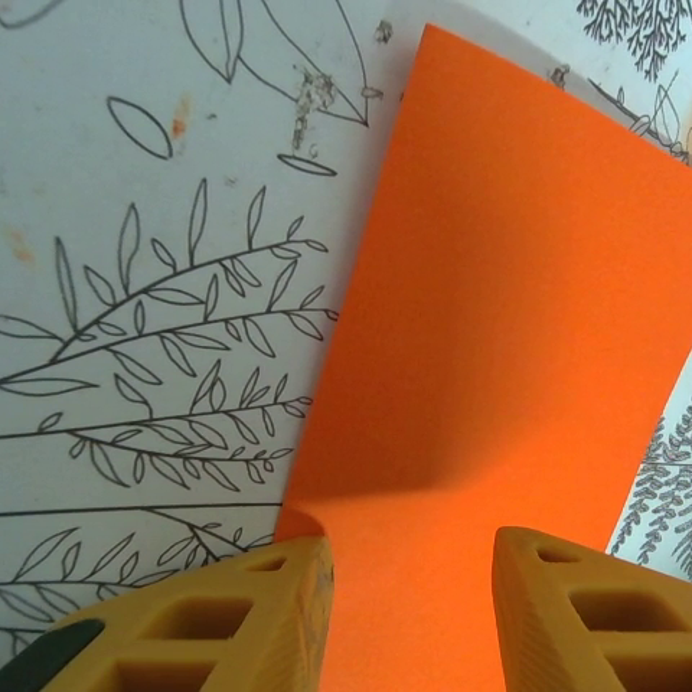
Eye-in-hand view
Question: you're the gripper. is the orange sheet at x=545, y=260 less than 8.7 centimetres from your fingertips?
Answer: Yes.

